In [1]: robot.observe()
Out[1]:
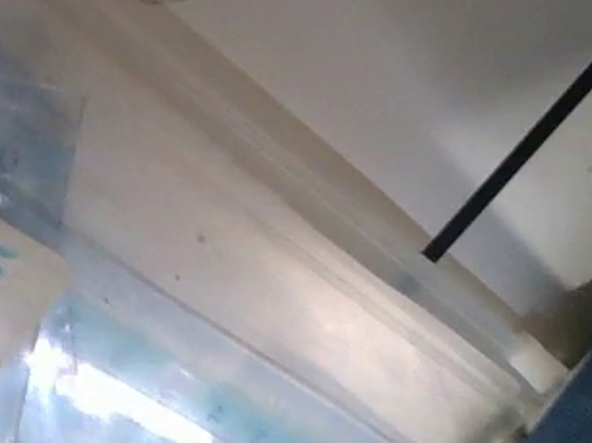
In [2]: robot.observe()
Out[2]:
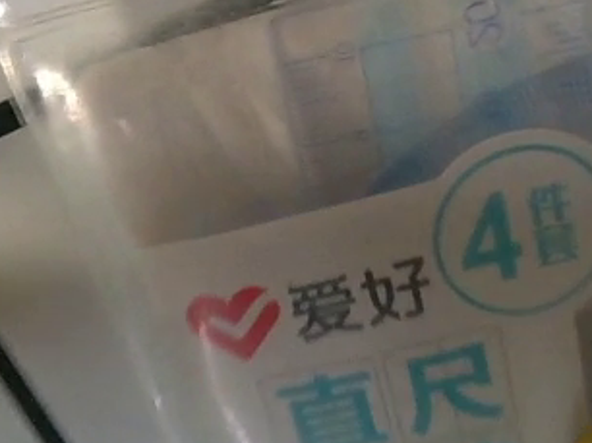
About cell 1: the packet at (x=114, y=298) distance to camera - 11.5 cm.
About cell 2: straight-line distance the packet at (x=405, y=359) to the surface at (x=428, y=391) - 0.6 cm.
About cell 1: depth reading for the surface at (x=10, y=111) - 9.8 cm.
